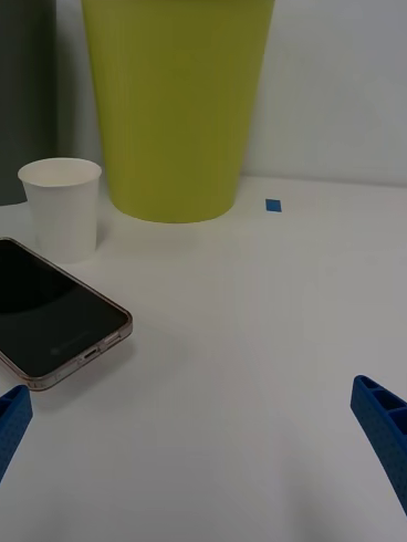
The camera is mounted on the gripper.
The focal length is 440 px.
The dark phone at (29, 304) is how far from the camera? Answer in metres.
Close to 0.291 m.

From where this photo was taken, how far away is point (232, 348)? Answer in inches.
It's roughly 12.7 in from the lens.

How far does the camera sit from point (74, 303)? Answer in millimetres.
I'd estimate 295 mm.

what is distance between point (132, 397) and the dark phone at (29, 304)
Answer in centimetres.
Approximately 9.4 cm.

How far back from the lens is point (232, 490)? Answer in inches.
The camera is 9.1 in from point (232, 490).

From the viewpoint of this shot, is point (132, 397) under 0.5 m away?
yes

